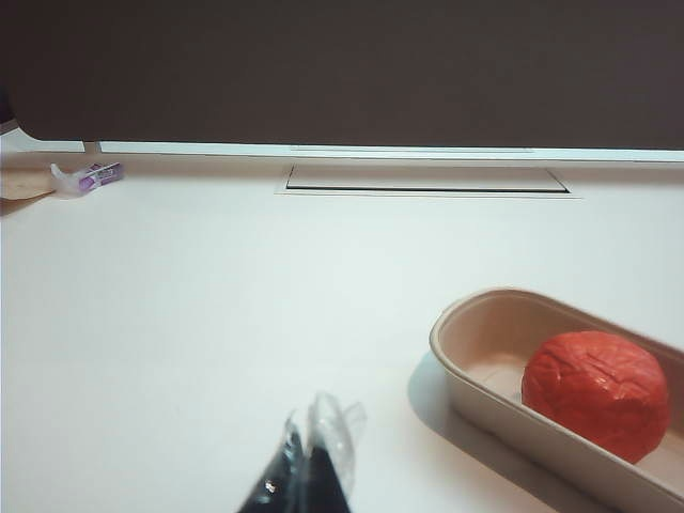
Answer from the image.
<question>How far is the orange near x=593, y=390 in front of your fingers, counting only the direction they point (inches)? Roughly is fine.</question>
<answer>Approximately 4 in.</answer>
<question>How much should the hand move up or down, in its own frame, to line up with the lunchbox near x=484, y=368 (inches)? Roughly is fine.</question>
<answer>6 in down.</answer>
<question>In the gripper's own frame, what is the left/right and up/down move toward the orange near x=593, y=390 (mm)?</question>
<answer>127 mm right and 93 mm down.</answer>
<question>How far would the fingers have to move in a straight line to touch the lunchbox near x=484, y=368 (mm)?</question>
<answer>Approximately 272 mm.</answer>
